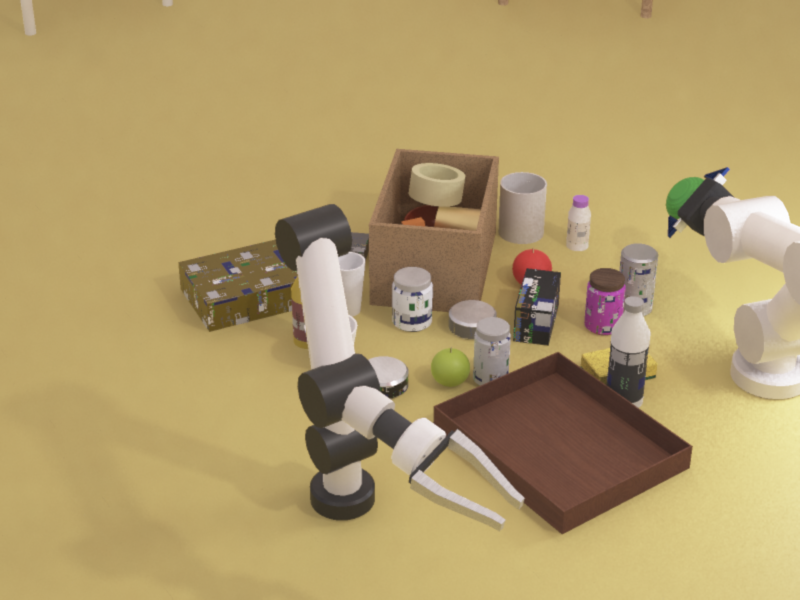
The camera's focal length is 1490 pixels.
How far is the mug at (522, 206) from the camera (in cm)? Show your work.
True size ≈ 14.3 cm
Opposite edges: (520, 243), (524, 172)
Size in the image = √((524 - 520)² + (243 - 172)²) = 71 px
Depth = focal length · true size / size in the image = 1490 · 14.3 / 71 = 300.1 cm
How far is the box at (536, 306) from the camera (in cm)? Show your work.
True size ≈ 7.2 cm
Opposite edges: (516, 304), (557, 309)
Size in the image = √((557 - 516)² + (309 - 304)²) = 41 px
Depth = focal length · true size / size in the image = 1490 · 7.2 / 41 = 261.7 cm
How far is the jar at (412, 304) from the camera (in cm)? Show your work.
True size ≈ 11.4 cm
Opposite edges: (412, 267), (412, 331)
Size in the image = 331 - 267 = 64 px
Depth = focal length · true size / size in the image = 1490 · 11.4 / 64 = 265.4 cm
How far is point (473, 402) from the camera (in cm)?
245.1
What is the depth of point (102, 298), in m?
2.747
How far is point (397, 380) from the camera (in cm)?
247.4
